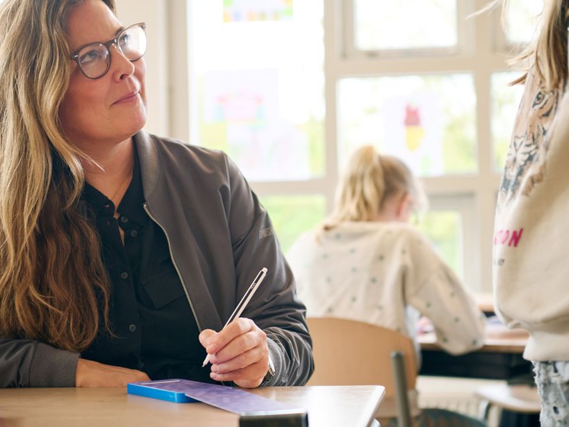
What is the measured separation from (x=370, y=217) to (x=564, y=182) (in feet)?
5.41

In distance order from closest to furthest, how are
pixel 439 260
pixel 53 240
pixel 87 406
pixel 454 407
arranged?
1. pixel 87 406
2. pixel 53 240
3. pixel 439 260
4. pixel 454 407

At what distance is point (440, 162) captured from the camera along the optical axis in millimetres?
4011

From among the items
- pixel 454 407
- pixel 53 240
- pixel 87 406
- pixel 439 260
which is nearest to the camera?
pixel 87 406

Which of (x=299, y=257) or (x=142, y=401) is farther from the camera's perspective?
(x=299, y=257)

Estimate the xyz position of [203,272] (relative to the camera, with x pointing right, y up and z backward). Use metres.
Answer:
(-0.15, -0.11, -1.43)

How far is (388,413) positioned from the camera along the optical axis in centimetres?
232

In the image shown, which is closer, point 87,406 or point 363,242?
point 87,406

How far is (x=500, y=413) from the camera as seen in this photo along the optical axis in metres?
3.20

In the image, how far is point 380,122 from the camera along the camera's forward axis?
408cm

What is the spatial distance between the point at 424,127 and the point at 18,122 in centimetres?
287

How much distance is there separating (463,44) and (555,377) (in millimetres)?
3219

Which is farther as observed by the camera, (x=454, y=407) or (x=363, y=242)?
(x=454, y=407)

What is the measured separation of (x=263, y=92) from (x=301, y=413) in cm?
354

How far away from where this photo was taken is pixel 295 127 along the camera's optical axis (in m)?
4.18

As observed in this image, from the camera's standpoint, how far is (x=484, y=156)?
391cm

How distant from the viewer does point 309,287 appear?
2550mm

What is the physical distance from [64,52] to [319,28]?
2.84m

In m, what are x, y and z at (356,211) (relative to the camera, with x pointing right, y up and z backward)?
(0.25, 0.01, -2.68)

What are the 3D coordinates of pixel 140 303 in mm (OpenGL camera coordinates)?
(-256, -160, -1407)

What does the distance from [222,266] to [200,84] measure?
9.74ft

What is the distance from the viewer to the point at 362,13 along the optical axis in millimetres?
4144

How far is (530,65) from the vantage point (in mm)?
1136
